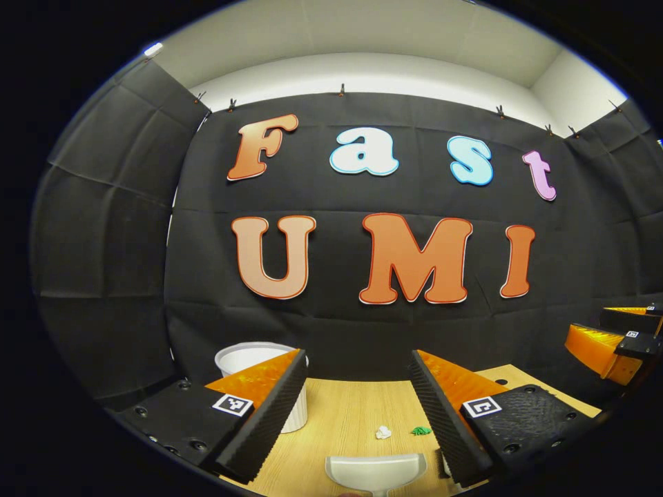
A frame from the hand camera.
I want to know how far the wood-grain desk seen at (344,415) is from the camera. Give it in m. 0.459 m
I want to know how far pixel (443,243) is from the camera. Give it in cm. 60.7 cm
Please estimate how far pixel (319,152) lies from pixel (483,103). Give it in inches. 33.5 in
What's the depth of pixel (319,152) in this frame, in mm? 680 mm
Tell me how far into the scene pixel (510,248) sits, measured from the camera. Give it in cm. 58.8 cm
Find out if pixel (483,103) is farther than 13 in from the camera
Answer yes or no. yes
